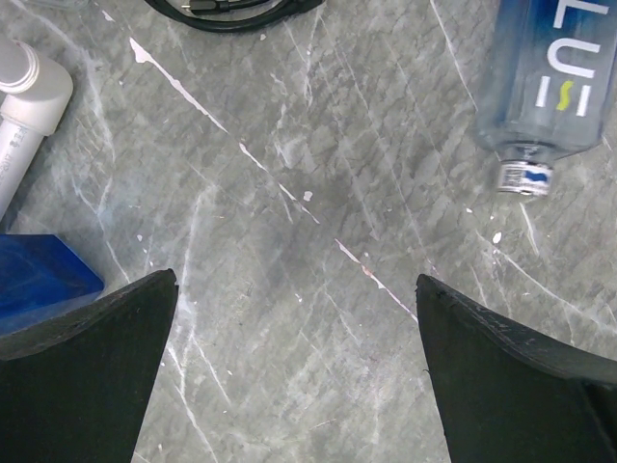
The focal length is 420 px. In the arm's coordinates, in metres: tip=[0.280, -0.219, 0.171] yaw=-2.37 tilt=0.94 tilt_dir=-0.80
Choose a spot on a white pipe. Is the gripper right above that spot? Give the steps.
White pipe: at (13, 147)
Spot straight below the gripper: (306, 268)
Offset right in the image: about -0.201 m
Offset up in the image: about 0.082 m
Image right, in the arm's axes = (cos(yaw), sin(yaw)) = (cos(-2.37), sin(-2.37)) = (-0.717, -0.697)
Image up, in the arm's axes = (-sin(yaw), cos(yaw)) = (0.697, -0.717)
Move = offset right * image right + offset up * image up = -0.201 * (-0.717, -0.697) + 0.082 * (0.697, -0.717) = (0.201, 0.081) m
Target = tip + move = (0.280, -0.219) + (0.201, 0.081) = (0.481, -0.138) m
Length of the move = sqrt(0.201^2 + 0.081^2) = 0.217 m
Lined up (within 0.02 m)? 0.217 >= 0.02, so no
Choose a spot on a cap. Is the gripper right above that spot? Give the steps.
Cap: at (524, 176)
Spot straight below the gripper: (306, 268)
Offset right in the image: about 0.154 m
Offset up in the image: about 0.066 m
Image right, in the arm's axes = (cos(yaw), sin(yaw)) = (cos(-2.37), sin(-2.37)) = (-0.717, -0.697)
Image up, in the arm's axes = (-sin(yaw), cos(yaw)) = (0.697, -0.717)
Move = offset right * image right + offset up * image up = 0.154 * (-0.717, -0.697) + 0.066 * (0.697, -0.717) = (-0.064, -0.155) m
Target = tip + move = (0.280, -0.219) + (-0.064, -0.155) = (0.216, -0.374) m
Length of the move = sqrt((-0.064)^2 + (-0.155)^2) = 0.168 m
Lined up (within 0.02 m)? 0.168 >= 0.02, so no
